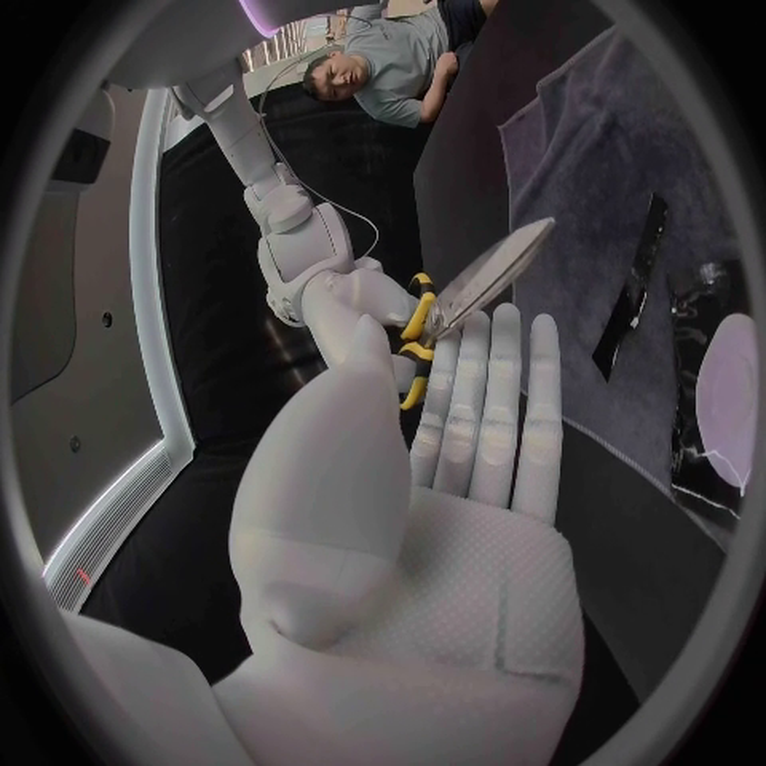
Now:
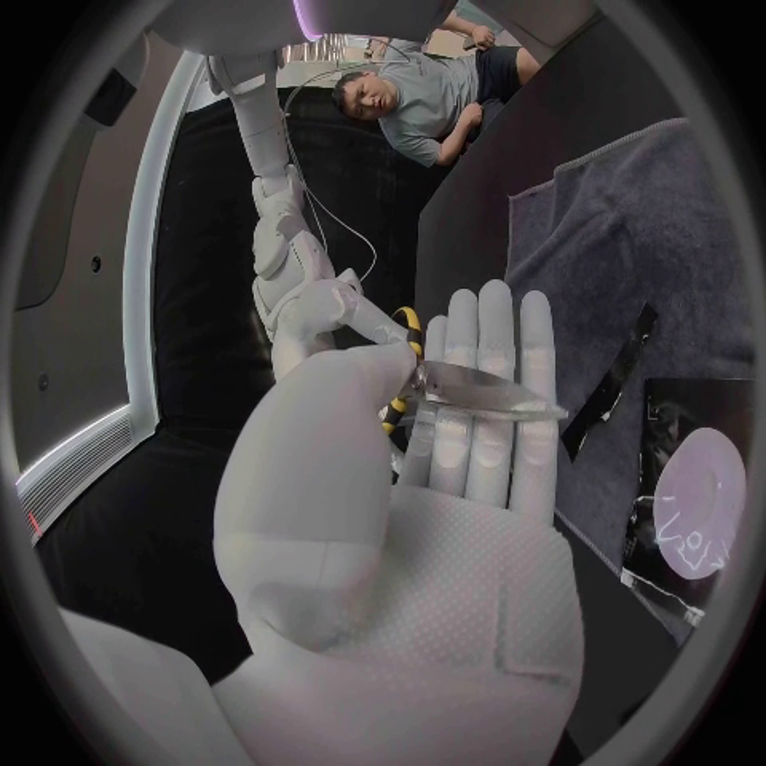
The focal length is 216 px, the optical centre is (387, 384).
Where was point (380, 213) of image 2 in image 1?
[374, 186]
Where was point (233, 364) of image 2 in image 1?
[257, 373]
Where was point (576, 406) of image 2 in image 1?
[603, 319]
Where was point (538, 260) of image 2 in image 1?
[539, 181]
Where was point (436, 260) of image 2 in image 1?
[438, 215]
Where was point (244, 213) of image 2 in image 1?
[245, 224]
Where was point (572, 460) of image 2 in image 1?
[606, 379]
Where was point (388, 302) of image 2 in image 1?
[398, 272]
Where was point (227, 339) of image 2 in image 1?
[247, 351]
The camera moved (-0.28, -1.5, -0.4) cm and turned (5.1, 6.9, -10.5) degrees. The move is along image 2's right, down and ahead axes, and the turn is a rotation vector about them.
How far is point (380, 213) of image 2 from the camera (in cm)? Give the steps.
Match in image 1: (374, 186)
Lens distortion: too large to triangulate
Estimated depth ≈ 113.7 cm
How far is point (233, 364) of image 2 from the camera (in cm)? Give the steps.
Match in image 1: (257, 373)
Lens distortion: too large to triangulate
Estimated depth ≈ 114.9 cm
